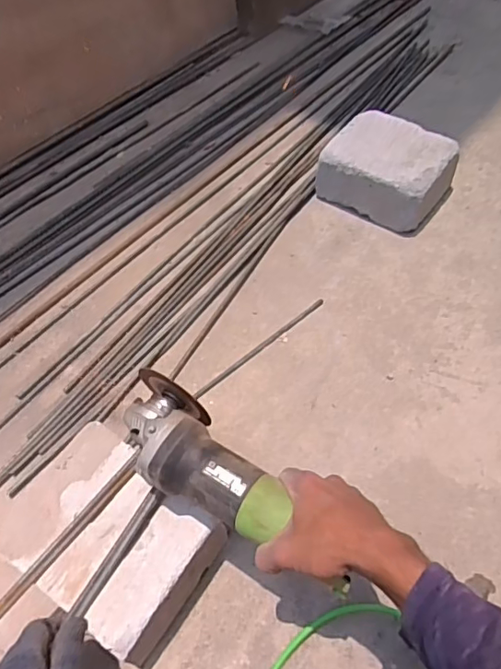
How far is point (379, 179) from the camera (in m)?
0.90
